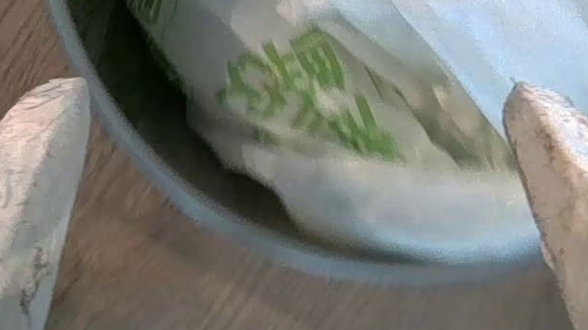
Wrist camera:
Point <440, 308> — depth?
53.7cm
Point <525, 317> — depth?
55.2cm
Point <90, 299> — depth?
48.8cm
Point <107, 229> — depth?
47.5cm
Point <442, 310> — depth?
53.8cm
